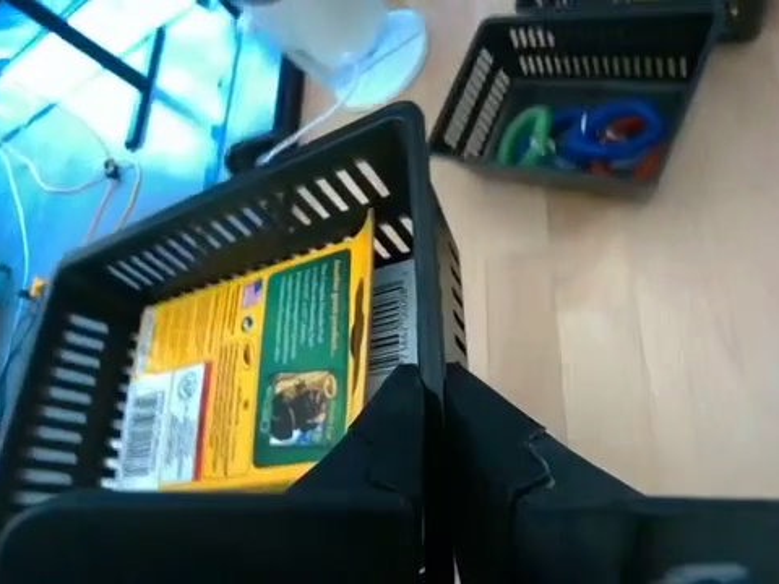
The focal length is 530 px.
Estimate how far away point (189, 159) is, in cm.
234.3
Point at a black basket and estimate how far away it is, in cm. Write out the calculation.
Pixel: (594, 55)
Endpoints: (467, 59), (686, 104)
Size in pixels = sqrt((686 - 467)^2 + (104 - 59)^2) = 224 px
Real size: about 14.6 cm
Depth = focal length * real size / size in pixels = 530 * 14.6 / 224 = 34.5 cm
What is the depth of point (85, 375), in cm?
19.5
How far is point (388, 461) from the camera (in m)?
0.065
